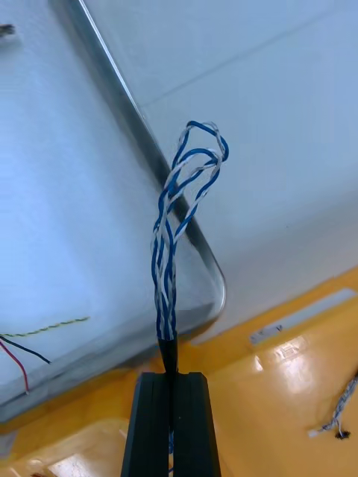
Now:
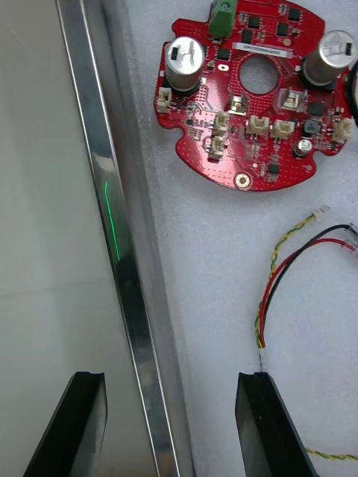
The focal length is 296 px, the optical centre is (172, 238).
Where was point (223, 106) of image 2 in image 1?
out of view
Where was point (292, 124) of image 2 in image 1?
out of view
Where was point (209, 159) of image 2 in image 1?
out of view
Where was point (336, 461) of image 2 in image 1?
[39, 336]
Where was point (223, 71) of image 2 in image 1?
out of view
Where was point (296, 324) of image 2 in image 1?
out of view
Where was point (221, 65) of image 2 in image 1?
out of view
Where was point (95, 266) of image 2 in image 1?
out of view
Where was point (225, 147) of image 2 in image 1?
out of view
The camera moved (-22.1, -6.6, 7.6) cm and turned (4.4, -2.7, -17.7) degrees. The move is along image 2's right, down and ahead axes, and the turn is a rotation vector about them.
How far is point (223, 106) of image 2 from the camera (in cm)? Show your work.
In image 1: out of view, so can't triangulate
Depth ≈ 13.3 cm
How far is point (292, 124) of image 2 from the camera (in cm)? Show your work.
In image 1: out of view, so can't triangulate
Depth ≈ 12.9 cm
